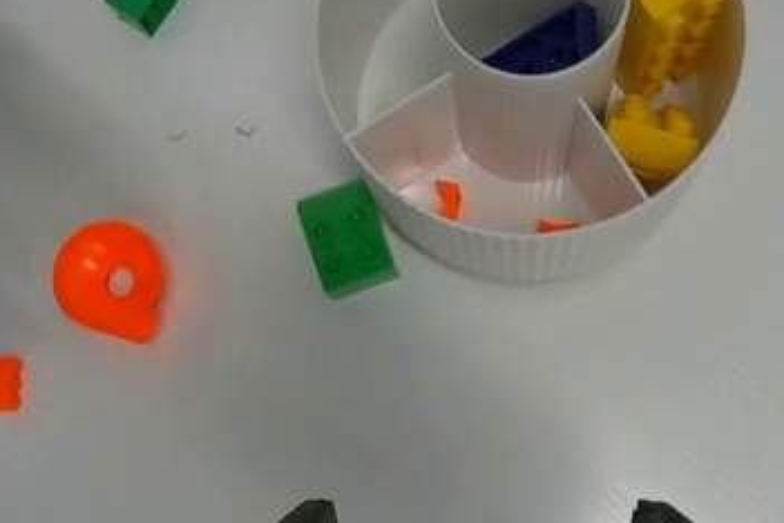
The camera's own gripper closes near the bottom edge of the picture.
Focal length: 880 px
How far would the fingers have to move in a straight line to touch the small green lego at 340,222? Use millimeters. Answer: about 247 mm
